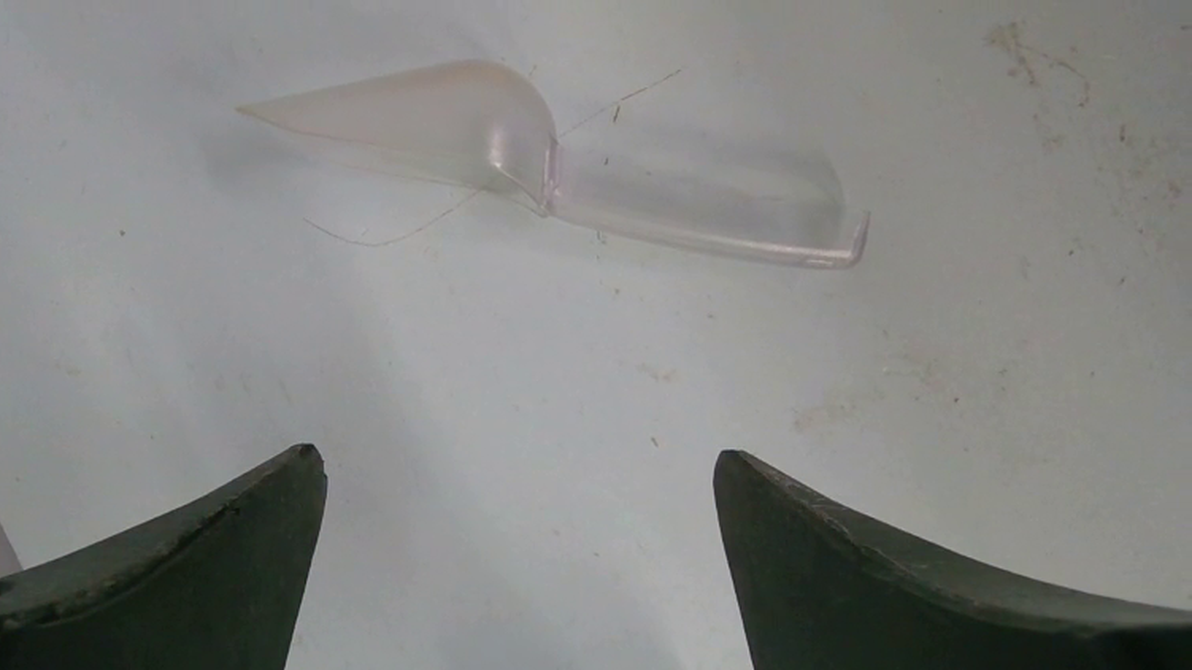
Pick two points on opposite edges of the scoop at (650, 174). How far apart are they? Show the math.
Real size ≈ 22.4 cm
Edges: (327, 88), (865, 232)
Apparent size = √((865 - 327)² + (232 - 88)²) = 557 px
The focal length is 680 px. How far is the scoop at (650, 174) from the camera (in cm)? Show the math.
Distance from the camera = focal length × real size / apparent size = 680 × 22.4 / 557 = 27.3 cm
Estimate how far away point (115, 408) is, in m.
0.329
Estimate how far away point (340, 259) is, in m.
0.297
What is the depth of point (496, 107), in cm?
27.5
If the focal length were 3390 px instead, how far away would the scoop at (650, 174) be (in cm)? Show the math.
Distance from the camera = focal length × real size / apparent size = 3390 × 22.4 / 557 = 136.3 cm
